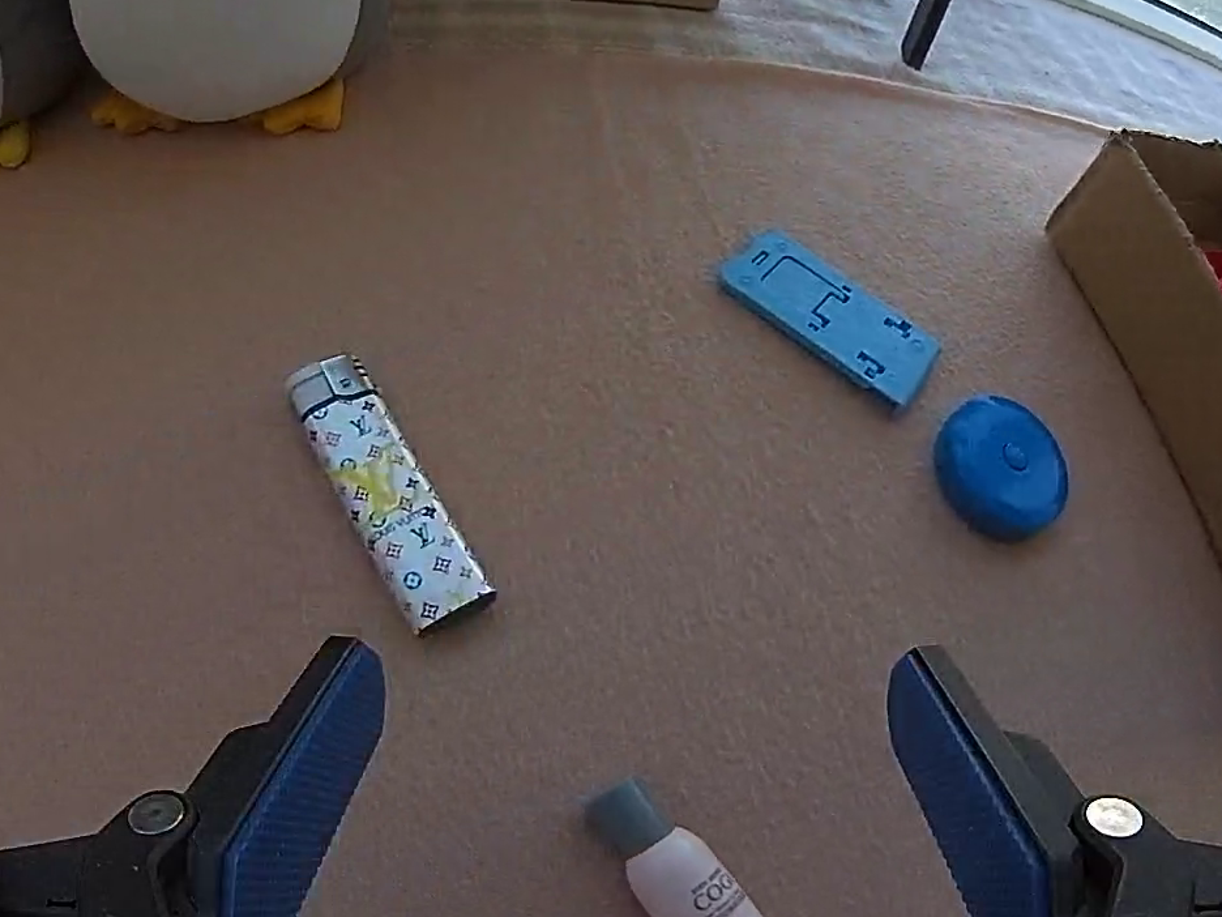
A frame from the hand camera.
If the blue round disc tows the patterned lighter behind it, which way is the pair heading in the image, right or left?

right

A speaker who always confuses left and right asks for 'the right one' of the small pink bottle at pixel (713,907) and the patterned lighter in this picture. Which do they actually want, the patterned lighter or the small pink bottle at pixel (713,907)?

the patterned lighter

If someone meant to list the small pink bottle at pixel (713,907) and the blue round disc from right to left but mistakenly went left to right, which would they name first, the small pink bottle at pixel (713,907) or the blue round disc?

the small pink bottle

If the rule is 'grab the blue round disc unless it is closer to the camera than the small pink bottle at pixel (713,907)', should the blue round disc be grabbed?

yes

